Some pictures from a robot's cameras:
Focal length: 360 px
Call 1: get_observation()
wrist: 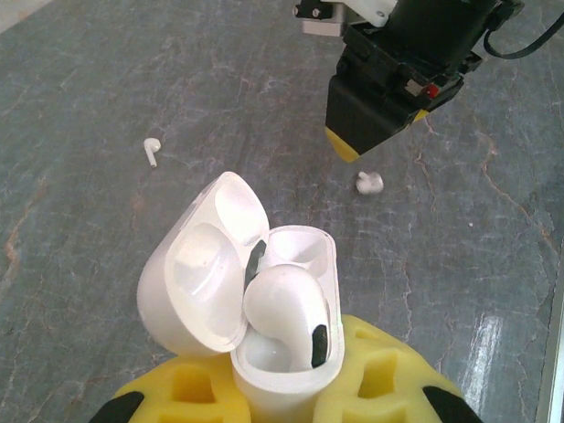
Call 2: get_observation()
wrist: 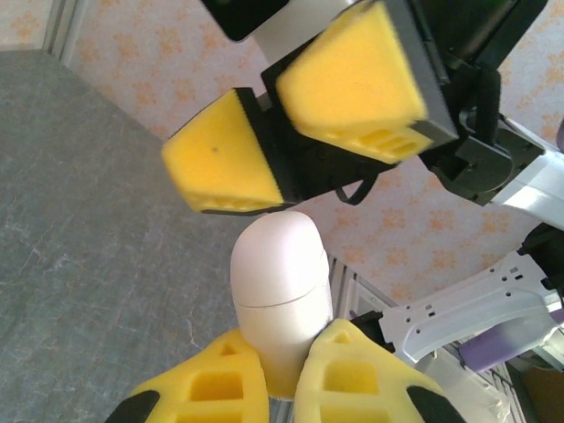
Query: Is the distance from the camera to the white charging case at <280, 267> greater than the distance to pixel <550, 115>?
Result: No.
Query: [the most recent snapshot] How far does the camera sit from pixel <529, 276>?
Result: About 15.4 inches.
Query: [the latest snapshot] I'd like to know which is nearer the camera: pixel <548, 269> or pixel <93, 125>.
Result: Pixel <548, 269>.
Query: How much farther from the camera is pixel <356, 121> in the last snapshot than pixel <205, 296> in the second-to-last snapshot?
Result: 1.1 inches.
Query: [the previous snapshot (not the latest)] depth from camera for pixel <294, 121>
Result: About 15.4 inches.
